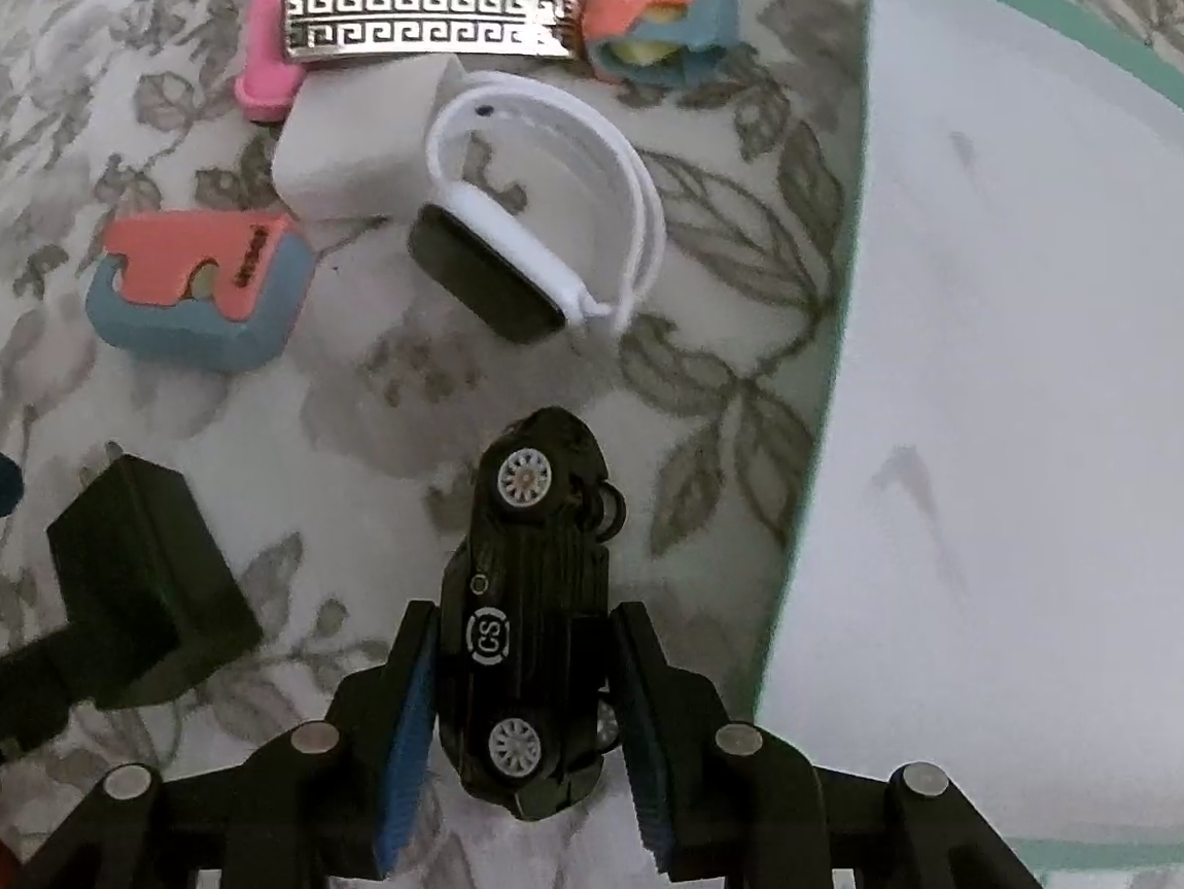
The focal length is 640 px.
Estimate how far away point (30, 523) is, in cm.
16.6
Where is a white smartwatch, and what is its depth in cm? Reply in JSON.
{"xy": [468, 240], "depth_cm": 11.3}
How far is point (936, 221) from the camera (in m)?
0.13
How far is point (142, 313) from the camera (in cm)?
14.6
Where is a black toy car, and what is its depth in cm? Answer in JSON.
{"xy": [526, 719], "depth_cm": 9.6}
